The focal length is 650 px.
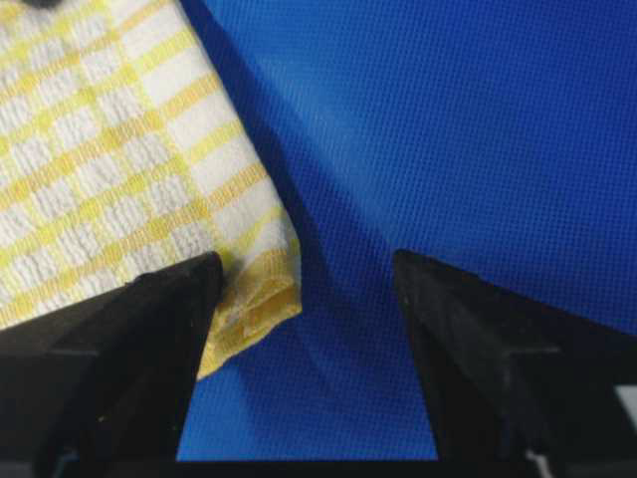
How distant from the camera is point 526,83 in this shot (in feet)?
0.575

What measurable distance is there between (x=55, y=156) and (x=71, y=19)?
4.2 centimetres

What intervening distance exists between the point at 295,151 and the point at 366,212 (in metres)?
0.026

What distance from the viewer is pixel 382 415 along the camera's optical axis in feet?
0.549

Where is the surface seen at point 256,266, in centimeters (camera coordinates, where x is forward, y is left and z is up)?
(15.9, 1.4, -0.4)

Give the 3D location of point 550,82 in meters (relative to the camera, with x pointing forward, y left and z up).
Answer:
(0.175, -0.064, 0.045)

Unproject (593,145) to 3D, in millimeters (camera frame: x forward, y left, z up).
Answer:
(172, -74, 27)

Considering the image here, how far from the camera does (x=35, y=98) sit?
0.179 m

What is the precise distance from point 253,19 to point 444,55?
0.055 metres

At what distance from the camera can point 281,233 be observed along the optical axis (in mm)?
161

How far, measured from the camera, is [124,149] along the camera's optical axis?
0.573ft

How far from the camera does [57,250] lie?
17.1 cm

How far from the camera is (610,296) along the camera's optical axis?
16.6 centimetres

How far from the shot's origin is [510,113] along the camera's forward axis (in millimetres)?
175

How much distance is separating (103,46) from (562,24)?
0.128 m

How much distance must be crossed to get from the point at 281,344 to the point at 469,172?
68 mm

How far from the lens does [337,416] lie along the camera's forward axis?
0.168 m
